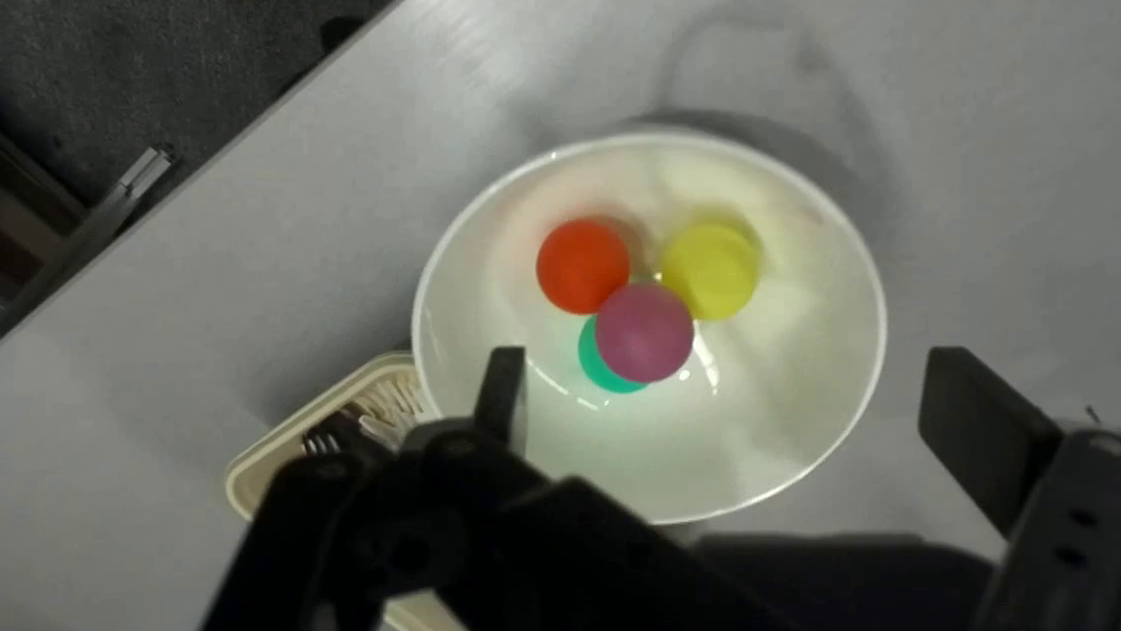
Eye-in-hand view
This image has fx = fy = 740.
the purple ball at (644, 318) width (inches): 1.6
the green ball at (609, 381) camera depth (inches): 13.1
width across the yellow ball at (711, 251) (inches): 1.6
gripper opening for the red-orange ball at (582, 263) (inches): 1.6
